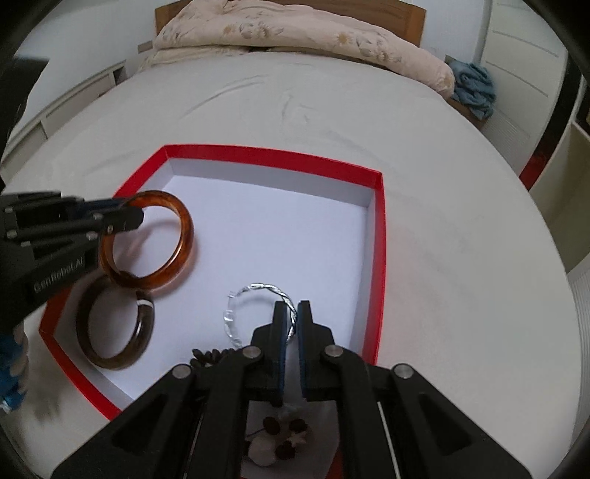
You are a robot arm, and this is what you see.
Question: Tell me the distance between the camera and the spot at (158, 274). Report lengths in mm.
Answer: 126

Question: What's the depth to the spot at (166, 142) in mm?
Answer: 250

Question: Does the spot at (374, 281) lie farther from the camera than the spot at (288, 159)? Answer yes or no.
Answer: no

Question: What's the distance to the spot at (300, 120) from the camera position in mm?
Answer: 287

